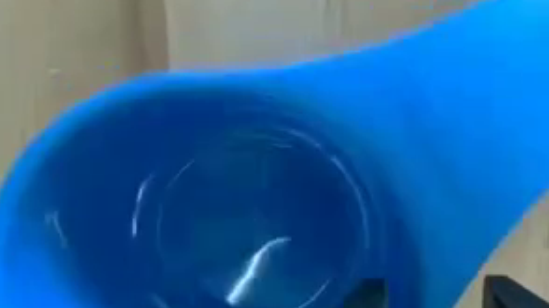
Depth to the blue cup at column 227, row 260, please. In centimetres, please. The depth is 15.0 centimetres.
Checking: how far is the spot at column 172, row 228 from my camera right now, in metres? Looks like 0.151 metres.
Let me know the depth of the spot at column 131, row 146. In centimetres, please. Close to 13.8 centimetres.
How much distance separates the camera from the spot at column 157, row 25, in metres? Maybe 0.157 metres.
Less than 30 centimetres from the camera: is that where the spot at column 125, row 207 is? yep
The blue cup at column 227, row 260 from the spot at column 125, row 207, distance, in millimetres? ~26 millimetres
